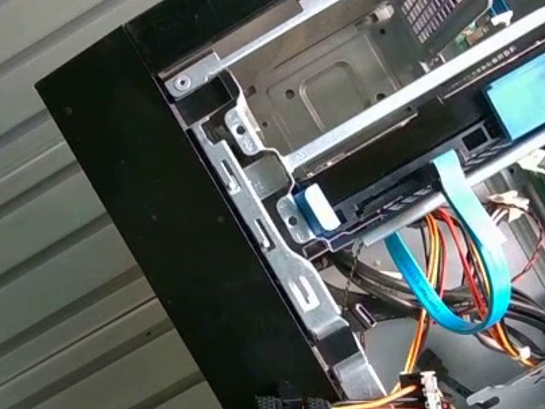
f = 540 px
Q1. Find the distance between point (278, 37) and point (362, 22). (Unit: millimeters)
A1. Roughly 180 millimeters.

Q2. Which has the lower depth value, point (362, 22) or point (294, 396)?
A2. Point (294, 396).

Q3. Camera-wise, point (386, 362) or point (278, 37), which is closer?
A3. Point (278, 37).

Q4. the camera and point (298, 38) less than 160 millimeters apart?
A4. No.

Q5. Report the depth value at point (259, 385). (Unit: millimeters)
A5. Roughly 171 millimeters.

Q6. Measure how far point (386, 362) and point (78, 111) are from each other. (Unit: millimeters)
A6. Roughly 256 millimeters.

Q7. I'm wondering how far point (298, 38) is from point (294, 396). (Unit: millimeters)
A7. Roughly 199 millimeters.

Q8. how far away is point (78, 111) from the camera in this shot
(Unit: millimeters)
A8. Roughly 171 millimeters.

